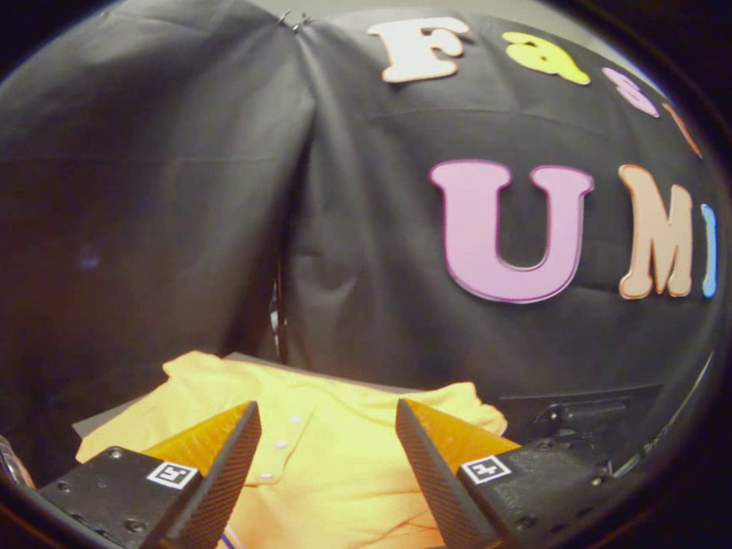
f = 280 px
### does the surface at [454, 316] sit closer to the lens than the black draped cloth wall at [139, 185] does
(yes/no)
no

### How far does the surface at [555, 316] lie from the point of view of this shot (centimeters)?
46.1 centimeters

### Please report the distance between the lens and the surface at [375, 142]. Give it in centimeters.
53.7 centimeters

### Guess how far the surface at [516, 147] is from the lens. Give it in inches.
16.8 inches

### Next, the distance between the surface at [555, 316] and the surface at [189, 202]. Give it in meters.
0.698 meters

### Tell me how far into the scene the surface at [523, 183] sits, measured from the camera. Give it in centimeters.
44.1 centimeters

